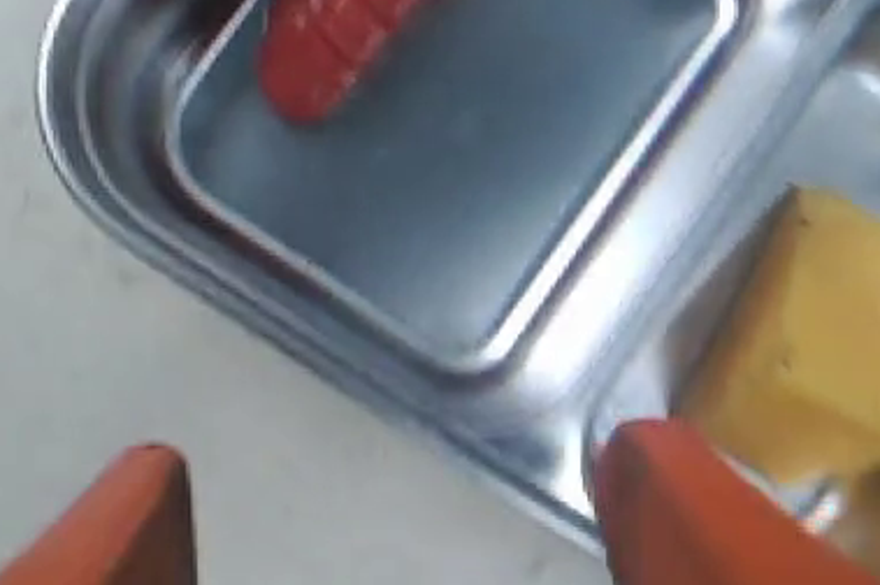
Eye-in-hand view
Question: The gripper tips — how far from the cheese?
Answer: About 13.8 cm

